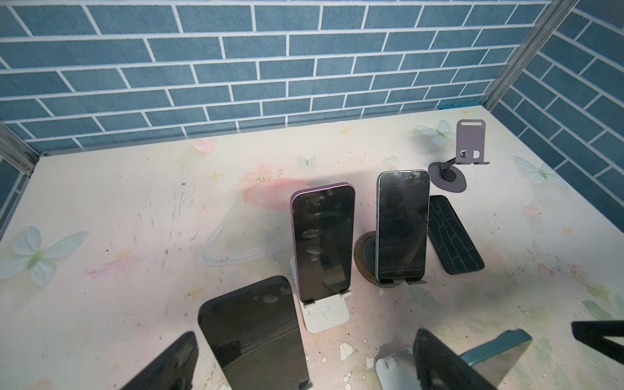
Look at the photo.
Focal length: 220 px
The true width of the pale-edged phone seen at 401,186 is 7.2 centimeters.
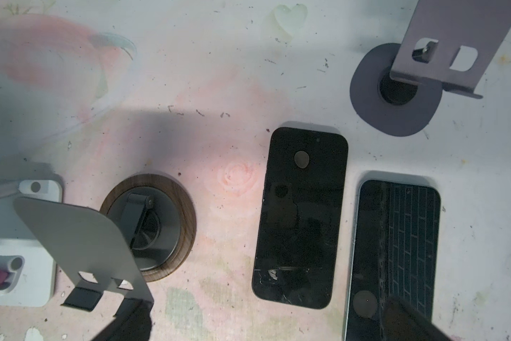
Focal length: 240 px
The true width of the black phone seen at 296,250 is 7.2 centimeters.
